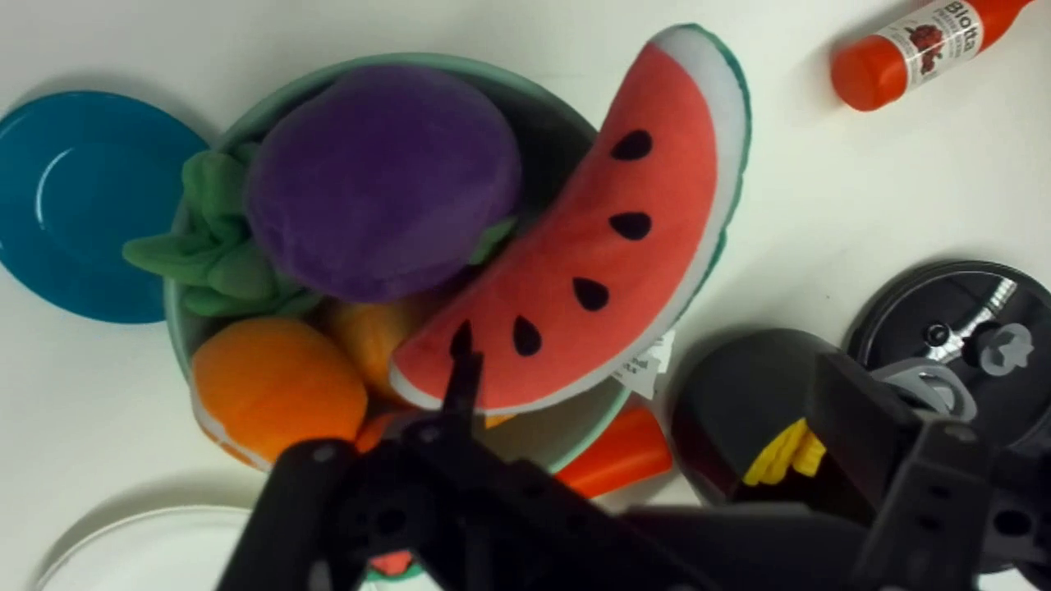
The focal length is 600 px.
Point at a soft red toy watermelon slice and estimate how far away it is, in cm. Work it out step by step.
Location: (608, 254)
Endpoints: (548, 209), (679, 316)
Span in pixels = √((679 − 548)² + (316 − 209)²) = 169 px
Actual span ≈ 4.7 cm
Depth = focal length × actual span ÷ span in pixels = 600 × 4.7 ÷ 169 = 16.7 cm
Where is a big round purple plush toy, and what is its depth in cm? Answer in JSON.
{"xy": [382, 180], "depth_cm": 15.1}
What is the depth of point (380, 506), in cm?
11.2
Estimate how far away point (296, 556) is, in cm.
8.4
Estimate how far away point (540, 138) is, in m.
0.206
